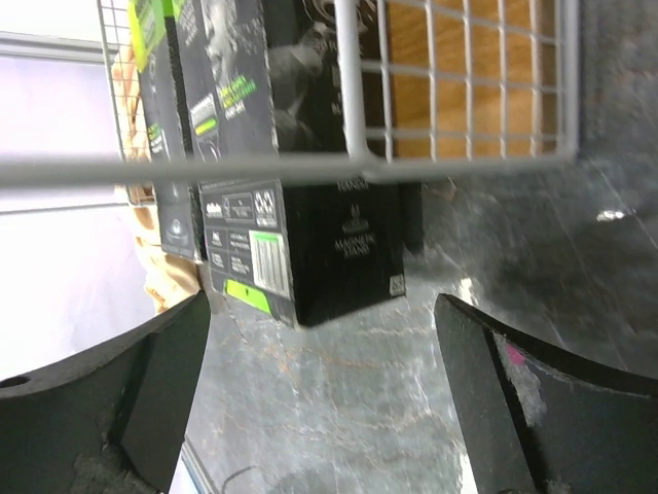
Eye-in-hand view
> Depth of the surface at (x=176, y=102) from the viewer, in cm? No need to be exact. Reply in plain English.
From the viewpoint of this photo, the surface at (x=176, y=102) is 22 cm away.
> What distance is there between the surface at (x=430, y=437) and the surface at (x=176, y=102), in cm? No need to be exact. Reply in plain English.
Straight-line distance, the surface at (x=430, y=437) to the surface at (x=176, y=102): 22 cm.
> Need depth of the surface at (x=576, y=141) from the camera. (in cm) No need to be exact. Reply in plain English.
Measured from the camera, the surface at (x=576, y=141) is 11 cm away.
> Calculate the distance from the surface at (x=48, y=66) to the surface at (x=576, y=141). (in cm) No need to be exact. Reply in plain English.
The Euclidean distance from the surface at (x=48, y=66) to the surface at (x=576, y=141) measures 81 cm.
